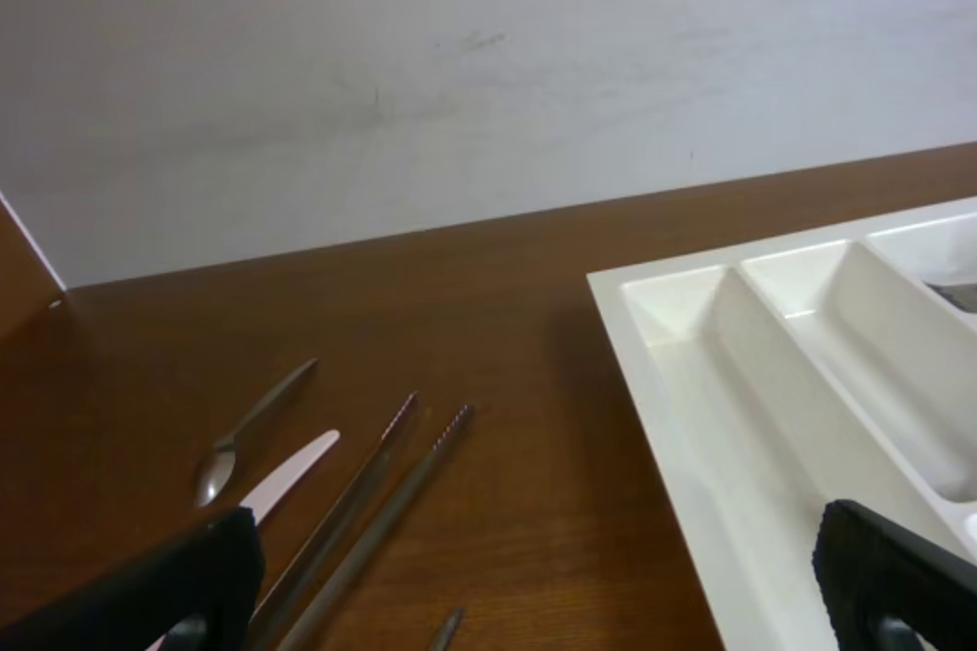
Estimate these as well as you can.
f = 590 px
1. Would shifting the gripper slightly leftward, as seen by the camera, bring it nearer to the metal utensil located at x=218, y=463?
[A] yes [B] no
A
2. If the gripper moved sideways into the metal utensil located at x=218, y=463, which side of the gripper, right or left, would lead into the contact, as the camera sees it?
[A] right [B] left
B
